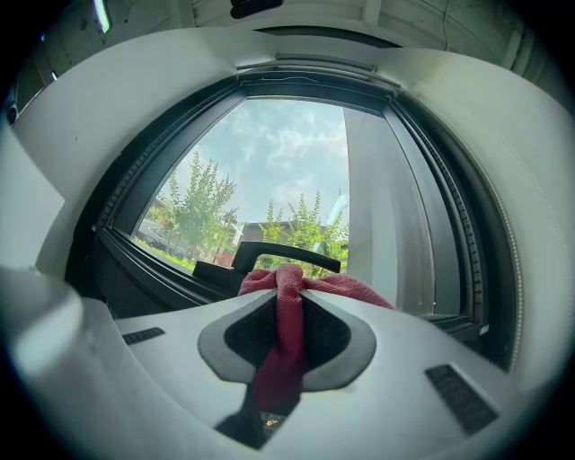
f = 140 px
<question>Can you tell me which is farther away, the spot at (260,278) or the spot at (299,293)?
(A) the spot at (299,293) (B) the spot at (260,278)</question>
<answer>(B) the spot at (260,278)</answer>
<question>For this photo, is the spot at (335,102) or the spot at (304,349) closer to the camera?
(A) the spot at (304,349) (B) the spot at (335,102)</question>
<answer>(A) the spot at (304,349)</answer>
<question>The spot at (256,341) closer than 29 mm to the lens?
(A) Yes (B) No</question>
<answer>(B) No</answer>
<question>If you measured from the camera, would the spot at (184,136) or the spot at (375,301) be closer?
(A) the spot at (375,301) (B) the spot at (184,136)</question>
<answer>(A) the spot at (375,301)</answer>
<question>Kindly provide the distance between the spot at (304,349) and the spot at (375,301).
(A) 31 mm (B) 66 mm</question>
<answer>(B) 66 mm</answer>
